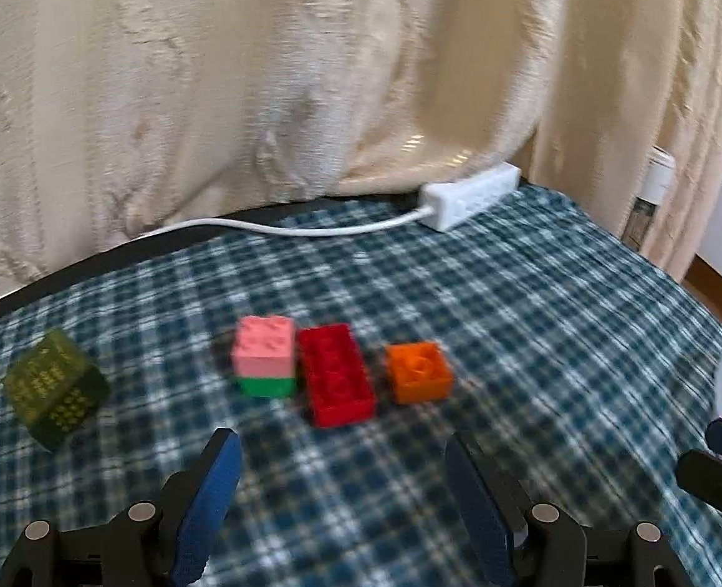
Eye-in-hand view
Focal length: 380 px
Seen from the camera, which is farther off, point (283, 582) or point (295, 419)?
point (295, 419)

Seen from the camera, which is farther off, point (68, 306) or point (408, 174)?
point (408, 174)

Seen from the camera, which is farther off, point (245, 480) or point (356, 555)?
point (245, 480)

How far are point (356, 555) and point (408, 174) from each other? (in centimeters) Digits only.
35.6

